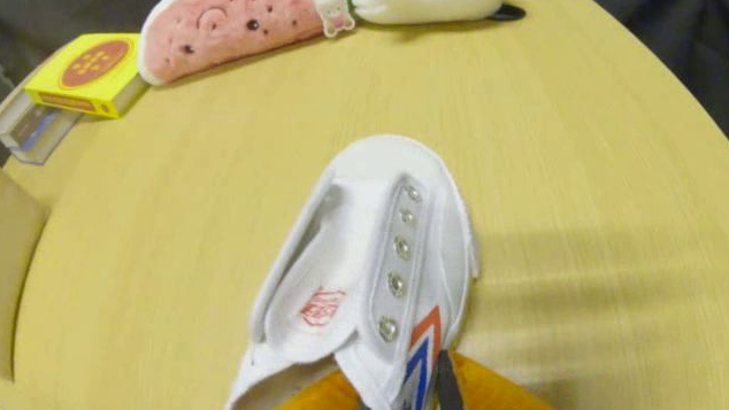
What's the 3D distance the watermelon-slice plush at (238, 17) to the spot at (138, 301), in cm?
34.2
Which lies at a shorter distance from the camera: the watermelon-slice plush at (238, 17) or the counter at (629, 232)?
counter
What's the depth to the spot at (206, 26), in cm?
35.6
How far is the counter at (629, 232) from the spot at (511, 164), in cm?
9.0
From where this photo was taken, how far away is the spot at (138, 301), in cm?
22.3
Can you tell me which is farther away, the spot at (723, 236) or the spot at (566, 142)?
spot at (566, 142)
